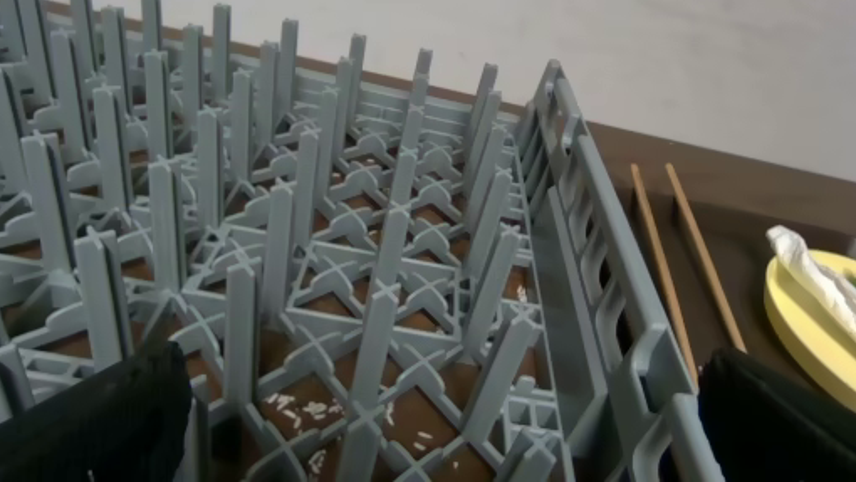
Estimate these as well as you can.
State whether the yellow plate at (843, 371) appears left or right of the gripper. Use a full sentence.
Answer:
To grasp the yellow plate at (843, 371), the jaws have to slide right.
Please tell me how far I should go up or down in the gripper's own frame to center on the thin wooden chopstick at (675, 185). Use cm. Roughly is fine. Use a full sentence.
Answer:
The up/down move of the end effector in its own frame that lines it up with the thin wooden chopstick at (675, 185) is 15 cm down.
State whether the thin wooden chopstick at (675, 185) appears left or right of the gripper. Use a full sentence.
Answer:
To grasp the thin wooden chopstick at (675, 185), the jaws have to slide right.
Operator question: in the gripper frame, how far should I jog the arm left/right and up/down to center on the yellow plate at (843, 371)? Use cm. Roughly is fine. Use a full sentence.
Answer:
Aligning the claw with the yellow plate at (843, 371) in the gripper's own frame takes 26 cm right and 20 cm down.
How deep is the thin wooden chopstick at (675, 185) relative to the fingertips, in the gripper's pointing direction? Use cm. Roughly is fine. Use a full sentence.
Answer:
Ignoring sideways offset, the thin wooden chopstick at (675, 185) is ahead of the fingertips along the gripper's axis by 37 cm.
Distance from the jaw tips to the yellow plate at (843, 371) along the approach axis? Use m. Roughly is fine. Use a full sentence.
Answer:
The remaining forward travel before the fingers are even with the yellow plate at (843, 371) is 0.19 m.
